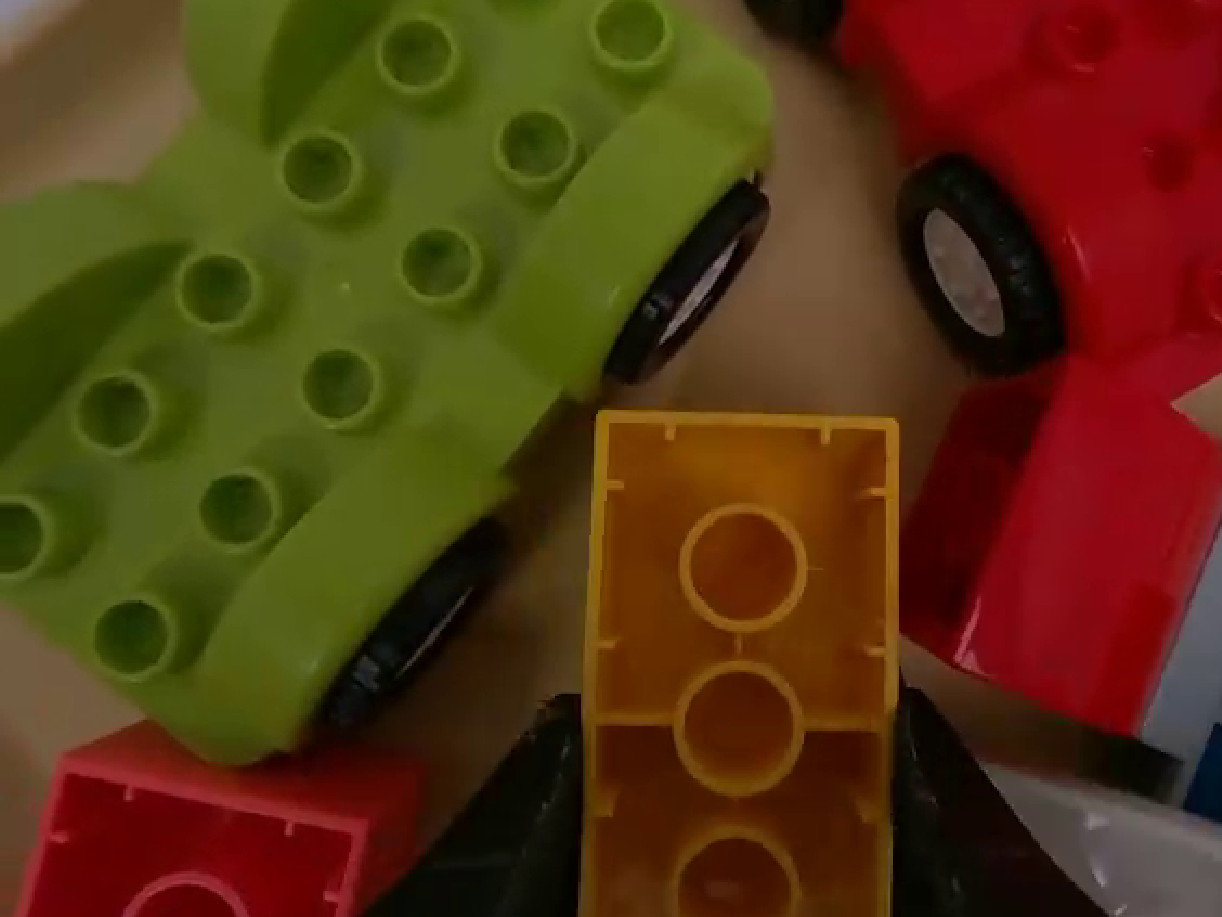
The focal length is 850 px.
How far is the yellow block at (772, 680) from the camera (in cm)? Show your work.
Real span ~ 3.2 cm
Edge pixels: (583, 680), (898, 680)
Span in the image = 898 - 583 = 315 px
Distance from the camera = focal length * real span / span in the image = 850 * 3.2 / 315 = 8.6 cm
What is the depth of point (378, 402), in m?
0.09
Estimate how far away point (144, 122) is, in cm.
11.1
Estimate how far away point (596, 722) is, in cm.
8.5
